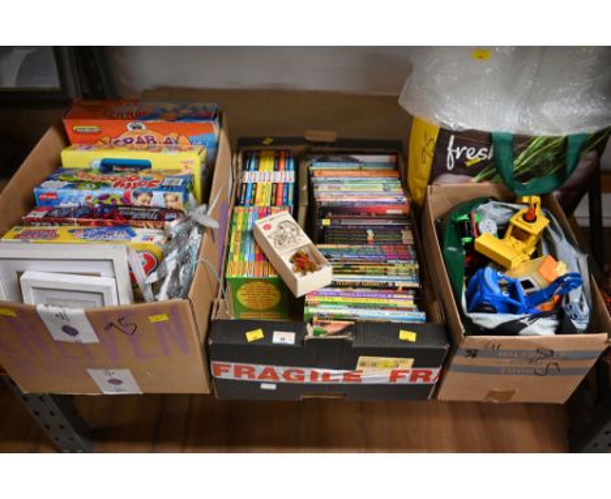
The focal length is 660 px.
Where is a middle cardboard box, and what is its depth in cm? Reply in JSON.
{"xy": [349, 302], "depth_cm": 112.6}
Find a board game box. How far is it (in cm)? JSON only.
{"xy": [115, 188], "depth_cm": 111.8}
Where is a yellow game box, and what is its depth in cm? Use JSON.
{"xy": [140, 160], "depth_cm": 118.3}
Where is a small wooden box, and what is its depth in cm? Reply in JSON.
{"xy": [285, 247], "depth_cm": 115.1}
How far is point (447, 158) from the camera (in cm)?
122.0
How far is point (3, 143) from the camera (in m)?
1.481
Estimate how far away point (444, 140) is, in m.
1.197
